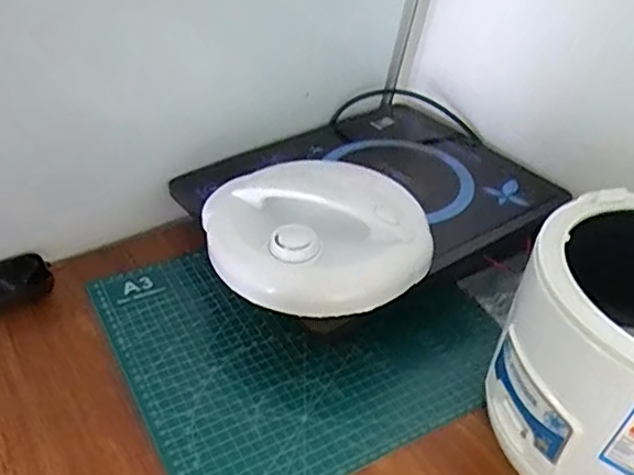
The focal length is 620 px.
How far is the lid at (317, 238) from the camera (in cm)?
58.6
